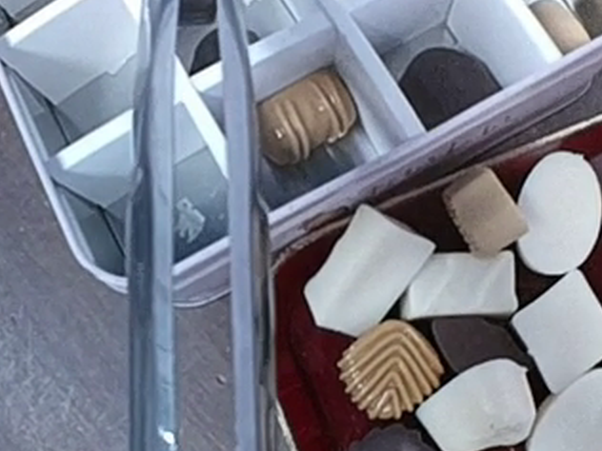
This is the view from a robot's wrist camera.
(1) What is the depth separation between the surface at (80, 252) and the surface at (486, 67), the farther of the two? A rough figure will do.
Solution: 40mm.
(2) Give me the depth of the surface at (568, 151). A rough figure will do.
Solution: 198mm.
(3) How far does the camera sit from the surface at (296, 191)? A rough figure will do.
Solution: 205mm.
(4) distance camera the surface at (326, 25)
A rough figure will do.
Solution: 169mm.
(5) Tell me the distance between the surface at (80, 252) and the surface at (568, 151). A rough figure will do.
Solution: 152mm.
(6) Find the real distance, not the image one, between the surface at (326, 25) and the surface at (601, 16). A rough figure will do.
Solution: 100mm.
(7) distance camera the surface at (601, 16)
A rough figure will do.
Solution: 197mm.
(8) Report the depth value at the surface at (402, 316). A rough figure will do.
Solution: 192mm.
